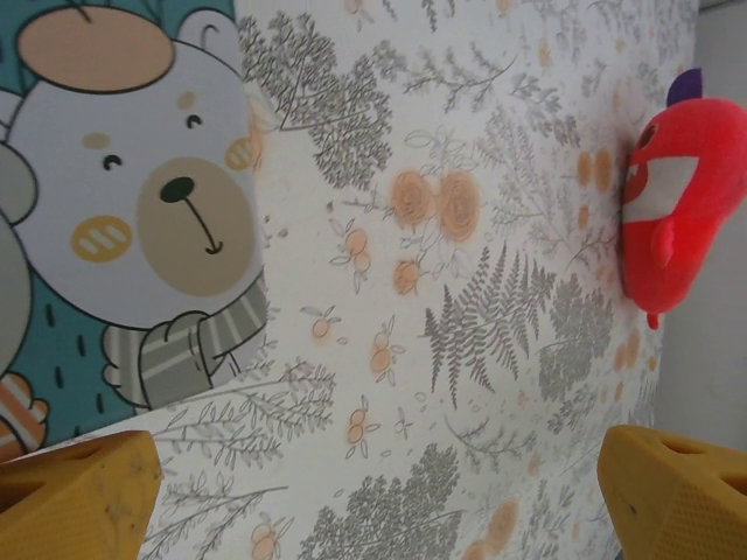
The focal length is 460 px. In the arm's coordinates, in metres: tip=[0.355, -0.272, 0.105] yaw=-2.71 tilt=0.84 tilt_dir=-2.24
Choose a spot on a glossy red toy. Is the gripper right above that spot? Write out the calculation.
Glossy red toy: at (685, 186)
Where the gripper would land: (188, 363)
Error right in the image ≈ 0.388 m
Error up in the image ≈ 0.078 m
Image right, in the arm's axes = (cos(yaw), sin(yaw)) = (cos(-2.71), sin(-2.71)) = (-0.908, -0.418)
Image up, in the arm's axes = (-sin(yaw), cos(yaw)) = (0.418, -0.908)
Move = error right * image right + error up * image up = 0.388 * (-0.908, -0.418) + 0.078 * (0.418, -0.908) = (-0.320, -0.233) m
Goal = tip + move = (0.355, -0.272) + (-0.320, -0.233) = (0.035, -0.505) m
Length of the move = sqrt((-0.320)^2 + (-0.233)^2) = 0.396 m
Lined up (within 0.02 m)? 0.396 >= 0.02, so no
